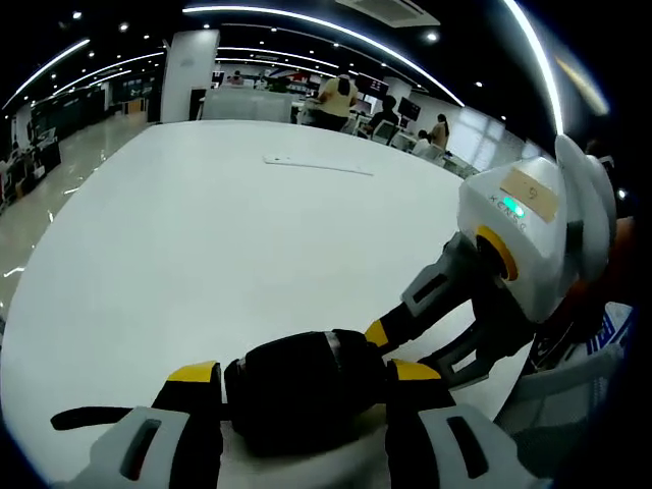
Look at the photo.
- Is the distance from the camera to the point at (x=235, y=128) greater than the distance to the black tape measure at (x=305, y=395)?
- yes
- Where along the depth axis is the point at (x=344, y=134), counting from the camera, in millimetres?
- 1025 millimetres
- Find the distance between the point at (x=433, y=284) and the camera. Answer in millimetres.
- 141 millimetres
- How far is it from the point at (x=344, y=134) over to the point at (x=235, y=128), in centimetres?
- 61.9 centimetres
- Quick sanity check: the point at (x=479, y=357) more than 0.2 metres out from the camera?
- no
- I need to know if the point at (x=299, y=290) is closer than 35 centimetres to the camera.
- yes
